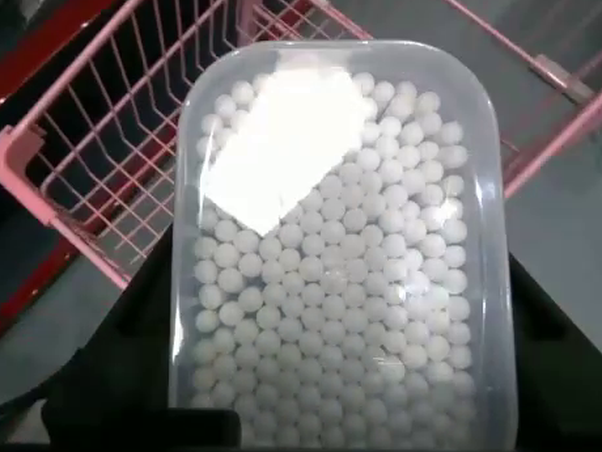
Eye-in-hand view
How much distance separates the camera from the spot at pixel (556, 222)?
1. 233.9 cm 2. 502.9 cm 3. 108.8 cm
3
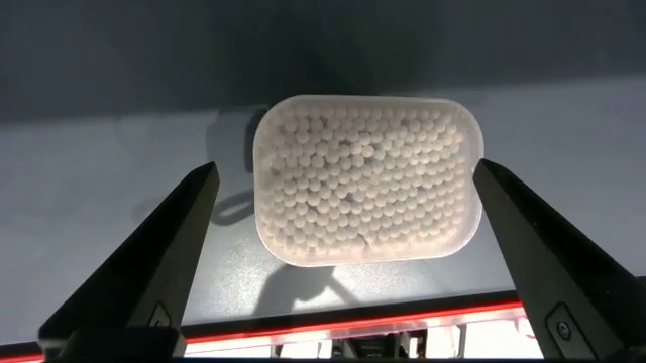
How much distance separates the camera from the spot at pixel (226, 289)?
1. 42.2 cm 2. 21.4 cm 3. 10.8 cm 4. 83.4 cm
2
